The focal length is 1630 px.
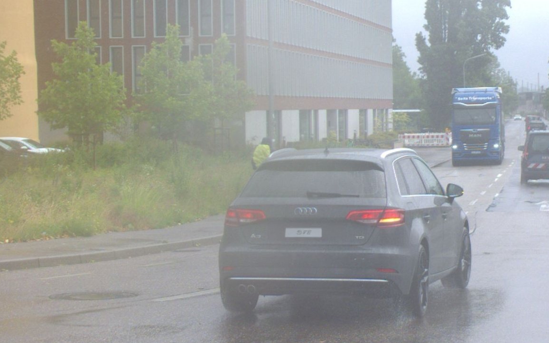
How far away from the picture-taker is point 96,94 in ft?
186

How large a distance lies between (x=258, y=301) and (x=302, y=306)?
0.38m

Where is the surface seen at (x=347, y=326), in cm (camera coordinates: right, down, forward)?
(58, 122, 1290)

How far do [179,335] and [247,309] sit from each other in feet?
2.43

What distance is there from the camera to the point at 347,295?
42.8ft

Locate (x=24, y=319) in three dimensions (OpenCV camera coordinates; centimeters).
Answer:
(-207, 123, 1355)

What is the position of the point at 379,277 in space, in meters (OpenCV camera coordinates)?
(0.83, 0.83, 12.88)

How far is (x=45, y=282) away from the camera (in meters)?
16.7

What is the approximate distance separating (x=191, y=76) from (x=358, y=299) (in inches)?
2139

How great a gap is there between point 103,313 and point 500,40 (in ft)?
18.9

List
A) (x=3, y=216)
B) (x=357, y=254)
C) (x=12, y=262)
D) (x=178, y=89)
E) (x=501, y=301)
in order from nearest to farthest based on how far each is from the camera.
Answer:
(x=501, y=301) < (x=357, y=254) < (x=12, y=262) < (x=3, y=216) < (x=178, y=89)

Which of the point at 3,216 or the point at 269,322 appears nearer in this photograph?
the point at 269,322

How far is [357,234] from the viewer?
13.0 meters

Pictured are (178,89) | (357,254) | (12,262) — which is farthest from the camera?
(178,89)

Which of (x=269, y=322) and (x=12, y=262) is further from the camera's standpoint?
(x=12, y=262)

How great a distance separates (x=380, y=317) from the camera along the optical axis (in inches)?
513

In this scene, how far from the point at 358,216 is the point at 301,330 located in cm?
103

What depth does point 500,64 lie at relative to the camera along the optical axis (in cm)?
876

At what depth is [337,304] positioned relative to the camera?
514 inches

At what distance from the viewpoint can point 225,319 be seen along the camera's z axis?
1311 centimetres

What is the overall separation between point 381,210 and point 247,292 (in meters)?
1.26

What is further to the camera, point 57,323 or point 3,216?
point 3,216

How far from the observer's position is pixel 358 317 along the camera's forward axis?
13.1 metres
